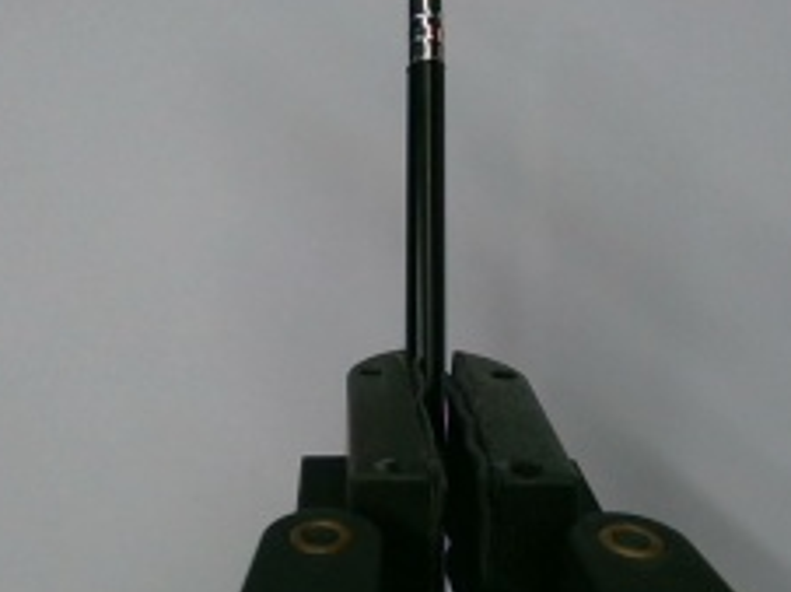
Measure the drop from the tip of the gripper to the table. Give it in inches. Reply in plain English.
I'd estimate 2.0 in.
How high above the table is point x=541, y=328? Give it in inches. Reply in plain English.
It's 0.0 in up.
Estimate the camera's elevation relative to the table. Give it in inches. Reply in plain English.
The camera is at 6.3 in.
